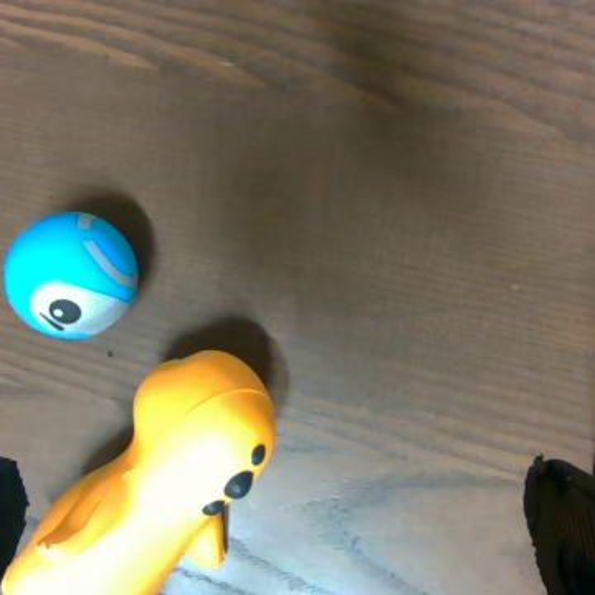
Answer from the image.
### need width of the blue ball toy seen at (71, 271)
5.6 centimetres.

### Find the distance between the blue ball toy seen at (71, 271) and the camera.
22.6 centimetres.

